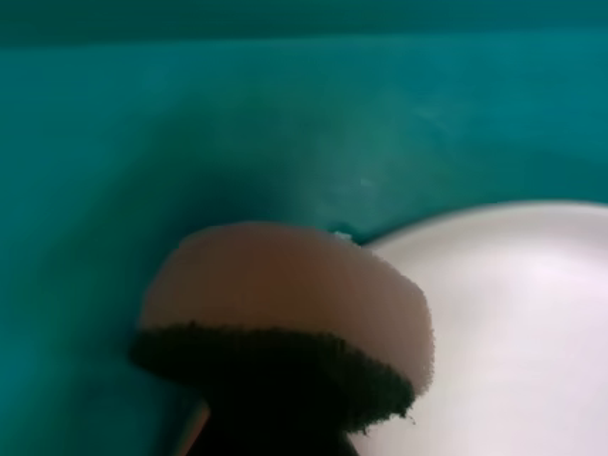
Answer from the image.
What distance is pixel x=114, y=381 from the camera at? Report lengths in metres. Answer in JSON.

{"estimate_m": 0.121}

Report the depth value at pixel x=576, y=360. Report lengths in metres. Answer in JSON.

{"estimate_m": 0.134}

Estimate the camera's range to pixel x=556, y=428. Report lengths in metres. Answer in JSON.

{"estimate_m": 0.133}

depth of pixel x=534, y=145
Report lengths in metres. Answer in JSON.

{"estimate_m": 0.133}

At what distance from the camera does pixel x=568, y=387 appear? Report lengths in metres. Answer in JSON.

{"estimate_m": 0.134}

